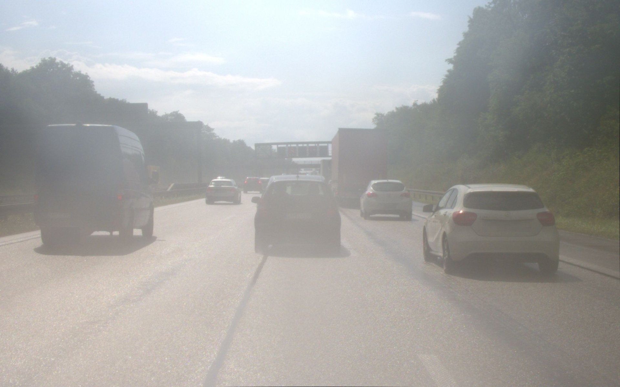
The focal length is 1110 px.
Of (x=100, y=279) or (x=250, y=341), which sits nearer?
(x=250, y=341)

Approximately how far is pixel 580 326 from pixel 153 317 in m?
4.50

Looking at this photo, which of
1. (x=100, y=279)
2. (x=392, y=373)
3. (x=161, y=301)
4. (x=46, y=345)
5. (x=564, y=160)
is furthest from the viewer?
(x=564, y=160)

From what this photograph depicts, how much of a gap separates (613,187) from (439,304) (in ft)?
100

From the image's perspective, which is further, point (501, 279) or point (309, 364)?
point (501, 279)

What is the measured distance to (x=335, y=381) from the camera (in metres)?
8.25

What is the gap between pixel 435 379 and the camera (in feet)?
27.8

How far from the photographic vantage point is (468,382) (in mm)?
8150

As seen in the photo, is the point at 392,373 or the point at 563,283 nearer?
the point at 392,373

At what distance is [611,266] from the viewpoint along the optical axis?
1952cm

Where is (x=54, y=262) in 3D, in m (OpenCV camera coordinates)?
(-4.45, 1.26, 19.43)

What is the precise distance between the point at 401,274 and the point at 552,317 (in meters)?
5.59

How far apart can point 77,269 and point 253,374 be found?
10156 mm

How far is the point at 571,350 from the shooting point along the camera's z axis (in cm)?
993

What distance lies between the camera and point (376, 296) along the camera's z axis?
1423cm

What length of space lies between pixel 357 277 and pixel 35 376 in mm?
8820

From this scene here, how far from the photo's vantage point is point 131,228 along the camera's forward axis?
23.1 meters

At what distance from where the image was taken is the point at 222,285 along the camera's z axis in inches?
605

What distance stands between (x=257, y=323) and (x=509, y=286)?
5886mm

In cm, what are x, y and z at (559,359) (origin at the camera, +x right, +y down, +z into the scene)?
(212, 142, 934)

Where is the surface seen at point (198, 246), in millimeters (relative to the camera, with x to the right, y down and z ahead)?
(-2406, 1242, 24225)

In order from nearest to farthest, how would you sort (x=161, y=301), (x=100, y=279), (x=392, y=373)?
(x=392, y=373) < (x=161, y=301) < (x=100, y=279)

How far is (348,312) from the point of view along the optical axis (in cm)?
1248
